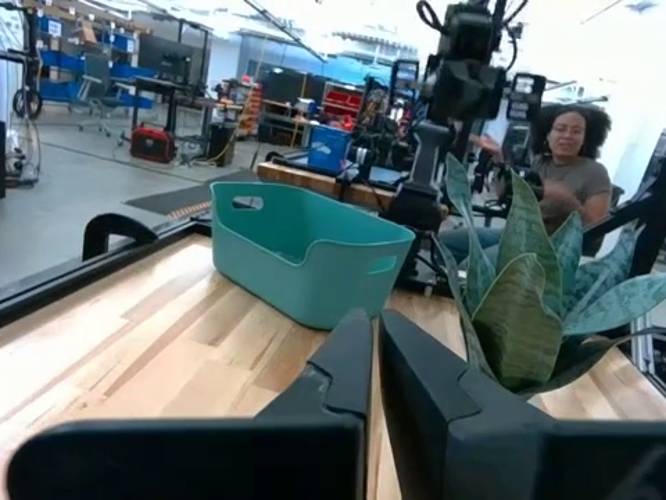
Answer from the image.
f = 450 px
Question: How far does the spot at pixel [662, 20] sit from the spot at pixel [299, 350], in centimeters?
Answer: approx 535.5 cm

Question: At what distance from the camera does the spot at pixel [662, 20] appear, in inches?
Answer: Approximately 163.5 in.

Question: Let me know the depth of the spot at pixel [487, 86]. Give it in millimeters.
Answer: The camera is 522 mm from the spot at pixel [487, 86].

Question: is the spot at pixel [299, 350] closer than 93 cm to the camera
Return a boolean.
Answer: True

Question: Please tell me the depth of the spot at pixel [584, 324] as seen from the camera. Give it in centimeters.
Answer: 26.7 cm or so.

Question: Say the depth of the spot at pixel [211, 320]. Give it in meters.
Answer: 0.519 m or so.

